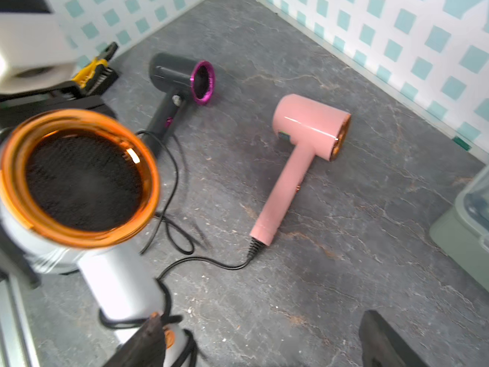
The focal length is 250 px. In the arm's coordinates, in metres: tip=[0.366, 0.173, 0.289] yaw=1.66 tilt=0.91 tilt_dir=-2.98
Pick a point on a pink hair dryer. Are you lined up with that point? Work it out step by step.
Pink hair dryer: pixel (308, 122)
Where the gripper would land, going straight down: (276, 329)
Offset right in the image ≈ 0.058 m
Offset up in the image ≈ 0.269 m
Image right, in the arm's axes = (cos(yaw), sin(yaw)) = (cos(1.66), sin(1.66)) = (-0.089, 0.996)
Image up, in the arm's axes = (-sin(yaw), cos(yaw)) = (-0.996, -0.089)
Move = offset right × image right + offset up × image up = 0.058 × (-0.089, 0.996) + 0.269 × (-0.996, -0.089) = (-0.273, 0.034) m
Target = tip + move = (0.366, 0.173) + (-0.273, 0.034) = (0.093, 0.207) m
Distance to move = √((-0.273)² + 0.034²) = 0.275 m
Lined up (within 0.02 m)? 0.275 ≥ 0.02, so no
